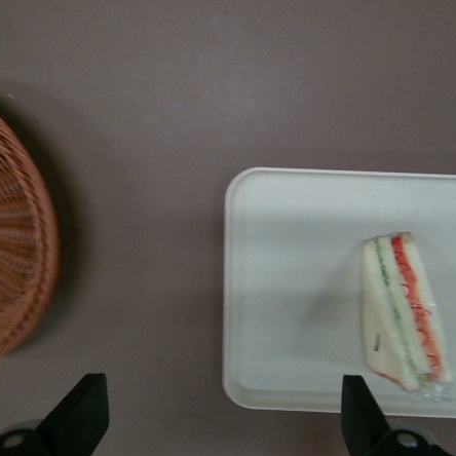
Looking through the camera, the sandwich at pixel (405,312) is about thirty-four centimetres away.
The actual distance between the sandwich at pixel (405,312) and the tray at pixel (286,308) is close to thirteen centimetres.
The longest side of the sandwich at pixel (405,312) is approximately fifteen centimetres.
